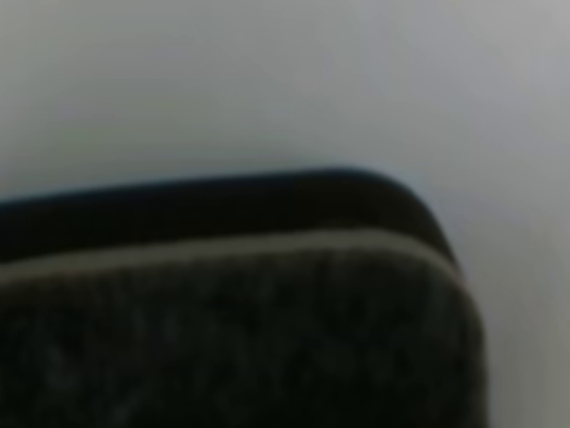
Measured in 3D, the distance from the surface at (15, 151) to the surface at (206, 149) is 1.6 cm.
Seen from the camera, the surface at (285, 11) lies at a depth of 8.8 cm.
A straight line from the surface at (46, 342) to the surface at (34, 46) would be 2.3 cm long.
